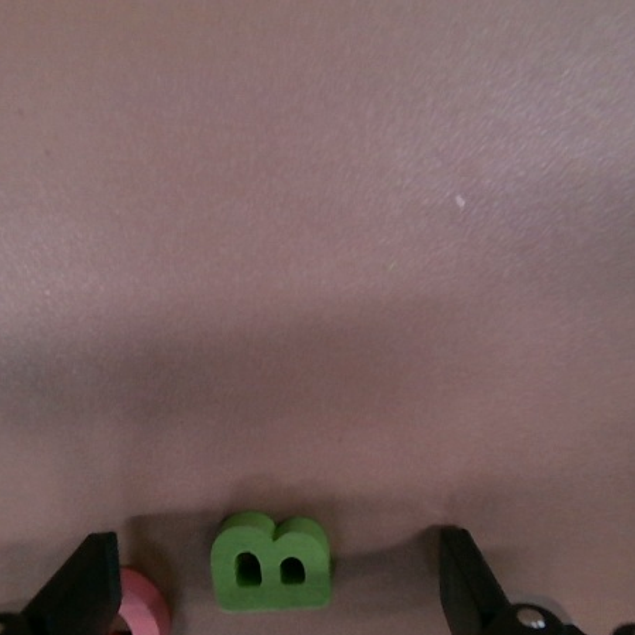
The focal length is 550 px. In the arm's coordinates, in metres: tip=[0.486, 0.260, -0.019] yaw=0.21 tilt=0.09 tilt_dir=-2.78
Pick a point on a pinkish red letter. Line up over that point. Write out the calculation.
Pinkish red letter: pixel (132, 627)
Going straight down, the gripper lands at: (279, 540)
Error right in the picture: about -0.038 m
Error up in the picture: about -0.017 m
Picture right, in the arm's axes = (cos(yaw), sin(yaw)) = (cos(0.21), sin(0.21)) = (0.978, 0.208)
Picture up, in the arm's axes = (-sin(yaw), cos(yaw)) = (-0.208, 0.978)
Move = error right * picture right + error up * picture up = -0.038 * (0.978, 0.208) + (-0.017) * (-0.208, 0.978) = (-0.034, -0.025) m
New position = tip + move = (0.486, 0.260) + (-0.034, -0.025) = (0.452, 0.235) m
Distance to move = sqrt((-0.034)^2 + (-0.025)^2) = 0.042 m
Already lined up (within 0.02 m)? 0.042 >= 0.02, so no
